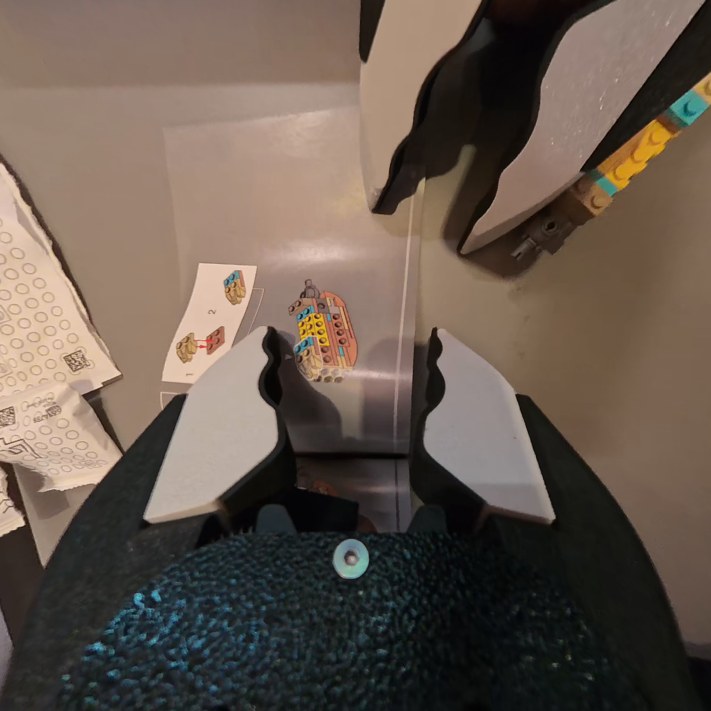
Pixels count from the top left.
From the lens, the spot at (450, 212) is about 154 mm away.
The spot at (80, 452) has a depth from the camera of 184 mm.
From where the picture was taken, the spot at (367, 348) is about 166 mm away.
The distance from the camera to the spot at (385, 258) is 161 mm.
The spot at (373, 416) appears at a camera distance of 168 mm.
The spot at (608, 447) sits 162 mm from the camera.
